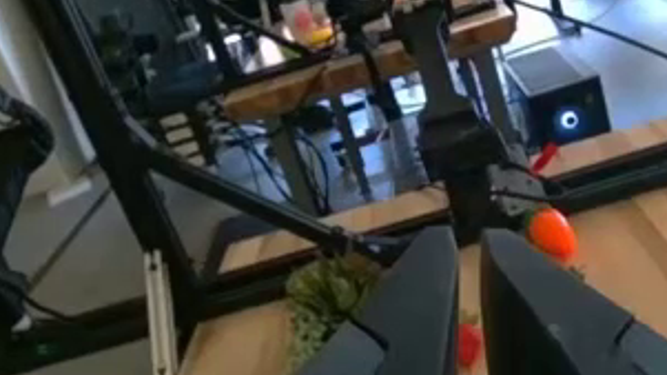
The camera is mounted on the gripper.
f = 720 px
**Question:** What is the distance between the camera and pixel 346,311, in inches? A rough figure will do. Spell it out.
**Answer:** Twenty-seven inches.

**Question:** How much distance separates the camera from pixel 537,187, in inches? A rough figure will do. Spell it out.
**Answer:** Thirty-three inches.

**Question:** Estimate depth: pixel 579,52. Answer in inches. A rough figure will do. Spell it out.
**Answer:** One hundred sixty inches.

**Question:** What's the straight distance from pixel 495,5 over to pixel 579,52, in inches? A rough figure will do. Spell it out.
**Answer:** Ninety-three inches.

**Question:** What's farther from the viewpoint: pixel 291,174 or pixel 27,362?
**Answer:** Pixel 291,174.

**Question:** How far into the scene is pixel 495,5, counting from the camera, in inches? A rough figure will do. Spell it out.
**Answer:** Seventy-six inches.

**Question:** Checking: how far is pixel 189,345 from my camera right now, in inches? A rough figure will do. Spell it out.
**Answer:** Thirty-five inches.

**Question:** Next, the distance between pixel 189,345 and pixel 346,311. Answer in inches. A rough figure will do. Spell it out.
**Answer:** Eleven inches.

